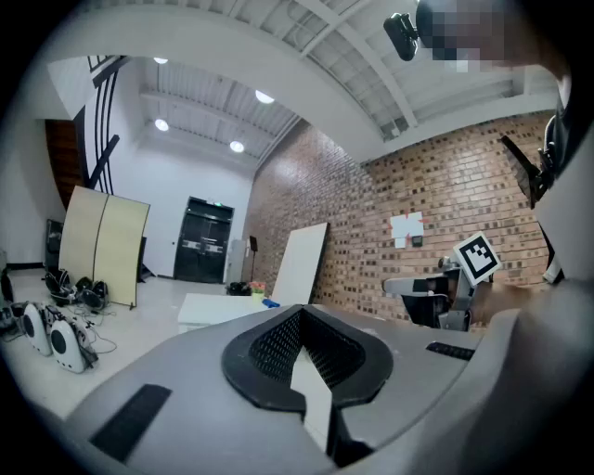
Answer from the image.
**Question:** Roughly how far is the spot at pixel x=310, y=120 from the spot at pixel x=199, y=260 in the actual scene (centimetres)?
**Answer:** 580.3

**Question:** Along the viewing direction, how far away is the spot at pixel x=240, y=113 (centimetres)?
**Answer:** 386.3

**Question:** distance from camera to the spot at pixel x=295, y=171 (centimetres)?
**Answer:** 307.1

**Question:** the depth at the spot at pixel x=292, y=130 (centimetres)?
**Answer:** 387.6

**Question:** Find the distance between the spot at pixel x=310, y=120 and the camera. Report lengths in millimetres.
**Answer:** 1159

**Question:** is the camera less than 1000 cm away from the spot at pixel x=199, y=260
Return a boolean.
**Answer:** True

